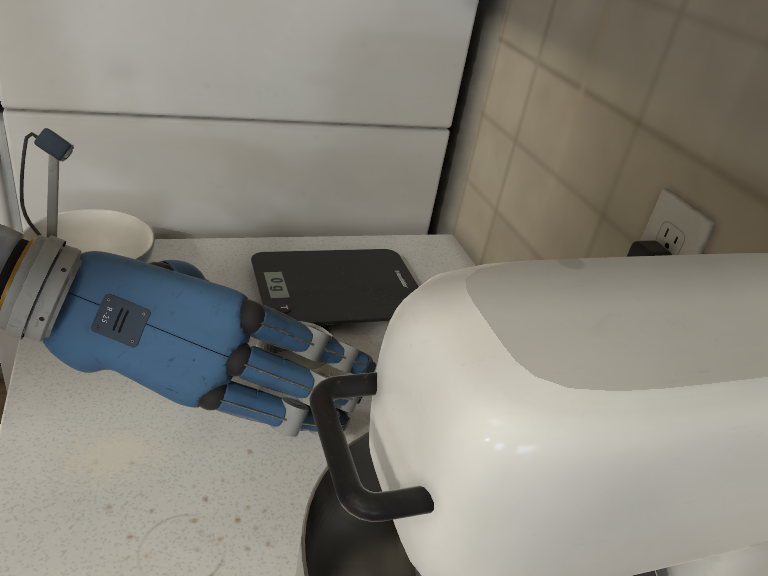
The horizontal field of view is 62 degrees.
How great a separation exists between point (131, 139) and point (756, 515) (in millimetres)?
822

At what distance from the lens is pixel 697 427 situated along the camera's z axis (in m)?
0.24

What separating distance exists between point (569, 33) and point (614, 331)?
1.947 ft

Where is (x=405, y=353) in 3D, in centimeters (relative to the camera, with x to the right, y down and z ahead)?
(0.9, 2.8, 27.3)

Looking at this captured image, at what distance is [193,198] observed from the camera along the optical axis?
93.8cm

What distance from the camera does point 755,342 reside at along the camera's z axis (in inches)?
10.99

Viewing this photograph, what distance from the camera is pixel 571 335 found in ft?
0.86

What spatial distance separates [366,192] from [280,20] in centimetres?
29.0

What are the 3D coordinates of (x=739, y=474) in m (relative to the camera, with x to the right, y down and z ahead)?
(0.147, 0.077, 0.266)

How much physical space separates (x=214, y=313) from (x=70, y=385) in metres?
0.24

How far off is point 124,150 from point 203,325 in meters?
0.45

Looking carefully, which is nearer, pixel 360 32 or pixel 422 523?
pixel 422 523

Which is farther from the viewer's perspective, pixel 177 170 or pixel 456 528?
pixel 177 170

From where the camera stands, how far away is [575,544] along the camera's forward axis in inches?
10.20

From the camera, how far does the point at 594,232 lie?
2.390 feet

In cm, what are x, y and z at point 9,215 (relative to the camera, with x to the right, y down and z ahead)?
(-51.3, -9.9, 88.0)

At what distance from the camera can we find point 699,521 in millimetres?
280

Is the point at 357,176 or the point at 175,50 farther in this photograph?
the point at 357,176

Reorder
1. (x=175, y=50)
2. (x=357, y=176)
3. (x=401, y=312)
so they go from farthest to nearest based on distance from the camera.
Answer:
(x=357, y=176)
(x=175, y=50)
(x=401, y=312)

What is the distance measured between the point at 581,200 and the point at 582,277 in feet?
1.56

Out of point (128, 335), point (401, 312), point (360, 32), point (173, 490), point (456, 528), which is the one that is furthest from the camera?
point (360, 32)

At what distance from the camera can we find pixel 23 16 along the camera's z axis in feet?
2.45

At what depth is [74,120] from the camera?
0.83 meters
